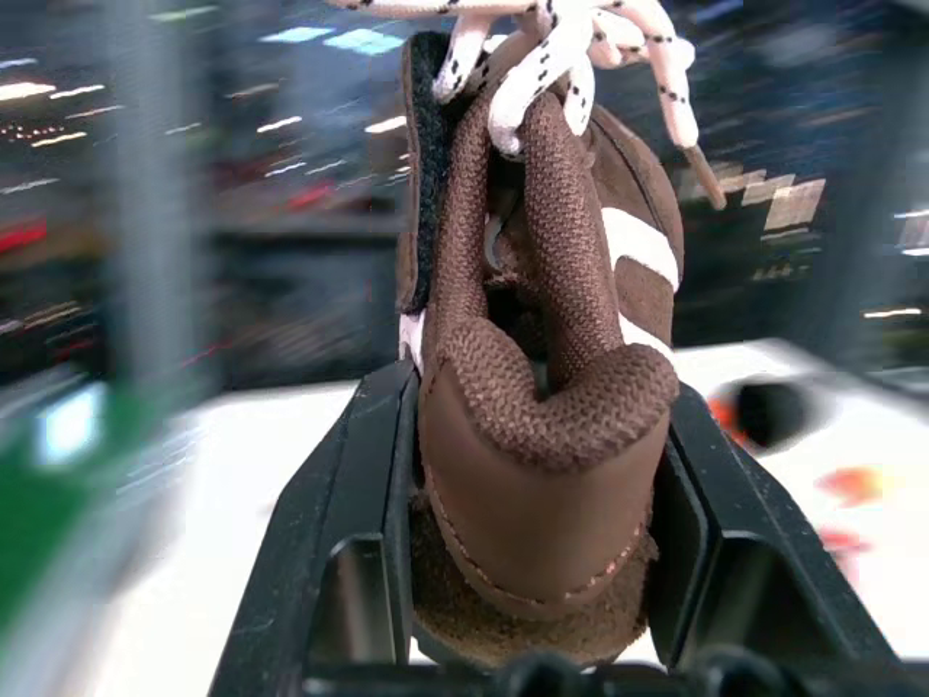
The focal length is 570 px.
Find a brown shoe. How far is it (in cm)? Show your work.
Location: (553, 275)
Opposite edges: (423, 379), (677, 379)
Size in pixels = 677 - 423 = 254 px
Physical size ≈ 3.0 cm
Depth = focal length · physical size / size in pixels = 570 · 3.0 / 254 = 6.7 cm
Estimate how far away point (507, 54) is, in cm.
8.7
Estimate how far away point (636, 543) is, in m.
0.07
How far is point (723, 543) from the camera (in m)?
0.06
